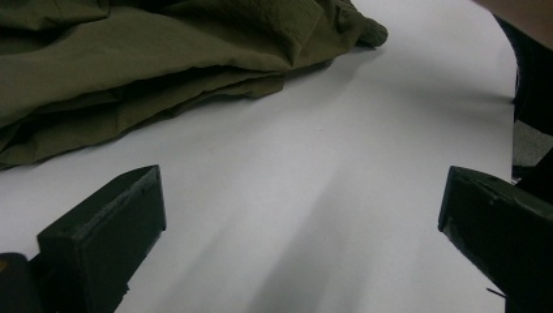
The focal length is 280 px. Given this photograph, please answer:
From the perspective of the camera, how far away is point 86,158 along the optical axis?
137 millimetres

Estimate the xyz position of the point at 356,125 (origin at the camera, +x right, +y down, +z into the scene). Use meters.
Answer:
(0.057, -0.021, 0.197)

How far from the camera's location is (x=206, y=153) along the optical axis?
0.15 m

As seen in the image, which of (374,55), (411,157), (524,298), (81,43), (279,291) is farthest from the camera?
(374,55)

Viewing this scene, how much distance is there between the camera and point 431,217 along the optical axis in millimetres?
166

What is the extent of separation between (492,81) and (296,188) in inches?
10.25

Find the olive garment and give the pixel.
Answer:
[163,72]

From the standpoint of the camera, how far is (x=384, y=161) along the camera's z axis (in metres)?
0.18

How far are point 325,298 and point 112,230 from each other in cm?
9.9

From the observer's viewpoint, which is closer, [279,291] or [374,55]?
[279,291]

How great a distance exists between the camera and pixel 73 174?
0.13m

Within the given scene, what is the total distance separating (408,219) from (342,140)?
6.2cm

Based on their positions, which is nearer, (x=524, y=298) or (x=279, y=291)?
(x=524, y=298)

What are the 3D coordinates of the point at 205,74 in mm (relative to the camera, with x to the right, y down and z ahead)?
(-44, -50, 176)

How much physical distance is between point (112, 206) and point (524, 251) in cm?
9.2

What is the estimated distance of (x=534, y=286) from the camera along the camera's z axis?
0.06 meters

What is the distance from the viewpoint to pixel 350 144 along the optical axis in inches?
7.27

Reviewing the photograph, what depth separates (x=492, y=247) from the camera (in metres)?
0.07
